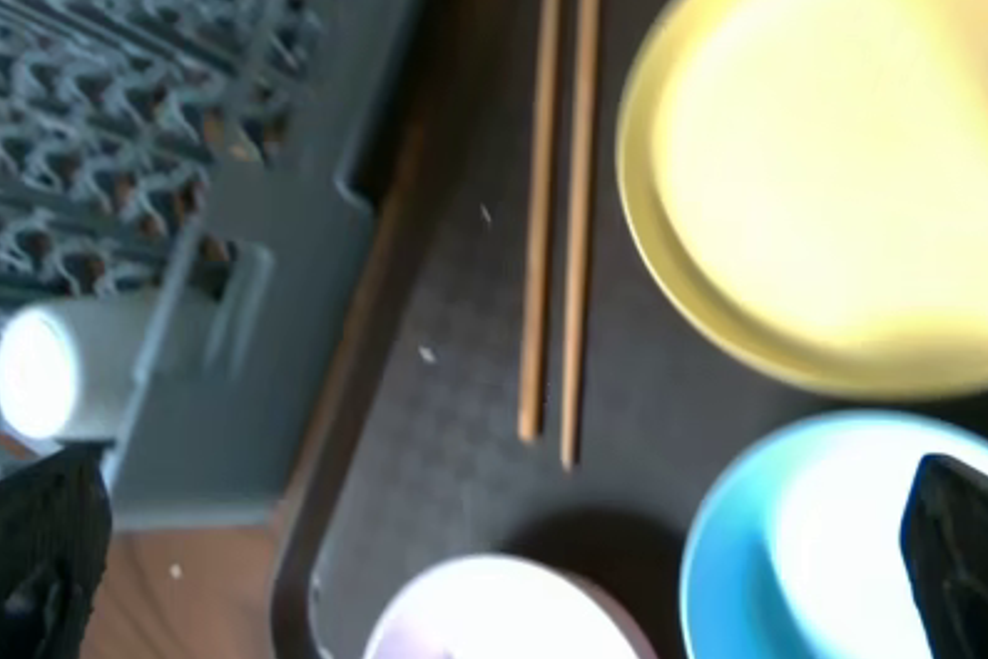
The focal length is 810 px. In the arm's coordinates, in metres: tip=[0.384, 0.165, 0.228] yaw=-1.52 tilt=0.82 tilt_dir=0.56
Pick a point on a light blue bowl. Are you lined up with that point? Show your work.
Light blue bowl: pixel (797, 608)
Going straight down, the gripper lands at: (775, 477)
Offset right in the picture ≈ 0.000 m
Offset up in the picture ≈ -0.044 m
Picture right, in the arm's axes = (cos(yaw), sin(yaw)) = (cos(-1.52), sin(-1.52)) = (0.051, -0.999)
Picture up, in the arm's axes = (-sin(yaw), cos(yaw)) = (0.999, 0.051)
Move = offset right × picture right + offset up × picture up = 0.000 × (0.051, -0.999) + (-0.044) × (0.999, 0.051) = (-0.044, -0.002) m
Goal = tip + move = (0.384, 0.165) + (-0.044, -0.002) = (0.340, 0.163) m
Length of the move = √((-0.044)² + (-0.002)²) = 0.044 m
Lined up (within 0.02 m)? 0.044 ≥ 0.02, so no
